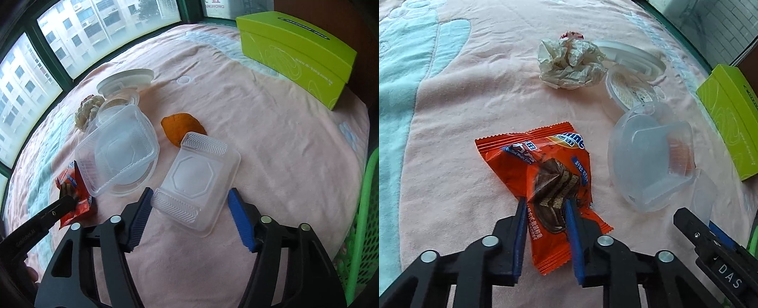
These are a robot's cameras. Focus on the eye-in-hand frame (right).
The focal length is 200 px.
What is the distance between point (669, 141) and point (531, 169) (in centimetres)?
12.8

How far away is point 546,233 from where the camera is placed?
10.9cm

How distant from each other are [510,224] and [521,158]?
0.144 ft

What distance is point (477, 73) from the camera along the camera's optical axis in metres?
0.167

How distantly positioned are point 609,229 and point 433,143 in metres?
0.147

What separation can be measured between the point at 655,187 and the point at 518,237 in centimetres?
12.0

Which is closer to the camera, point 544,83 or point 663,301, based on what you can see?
point 663,301

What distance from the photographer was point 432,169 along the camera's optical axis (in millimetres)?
122

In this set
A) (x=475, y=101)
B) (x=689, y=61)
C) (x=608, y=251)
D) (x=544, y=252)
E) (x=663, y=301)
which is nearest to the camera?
(x=663, y=301)

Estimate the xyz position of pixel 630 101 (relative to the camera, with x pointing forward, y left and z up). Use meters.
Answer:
(0.182, -0.060, 0.049)

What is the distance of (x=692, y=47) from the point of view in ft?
1.651

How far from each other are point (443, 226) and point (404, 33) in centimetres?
24.8

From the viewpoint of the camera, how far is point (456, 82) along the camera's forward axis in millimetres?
154

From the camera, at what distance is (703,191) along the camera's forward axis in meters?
0.218

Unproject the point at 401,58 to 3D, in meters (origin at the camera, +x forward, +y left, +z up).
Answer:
(0.147, 0.178, 0.106)

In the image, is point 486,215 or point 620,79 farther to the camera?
point 620,79

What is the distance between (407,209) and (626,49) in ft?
0.762

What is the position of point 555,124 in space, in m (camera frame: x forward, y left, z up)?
(0.163, 0.010, 0.024)

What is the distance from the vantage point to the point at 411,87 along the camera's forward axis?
0.134 metres

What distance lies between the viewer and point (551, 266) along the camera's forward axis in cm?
10.8

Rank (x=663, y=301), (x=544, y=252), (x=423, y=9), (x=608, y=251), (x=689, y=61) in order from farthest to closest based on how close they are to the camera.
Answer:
(x=689, y=61)
(x=423, y=9)
(x=544, y=252)
(x=608, y=251)
(x=663, y=301)

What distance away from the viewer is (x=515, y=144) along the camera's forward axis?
12.7 centimetres

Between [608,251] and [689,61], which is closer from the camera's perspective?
[608,251]
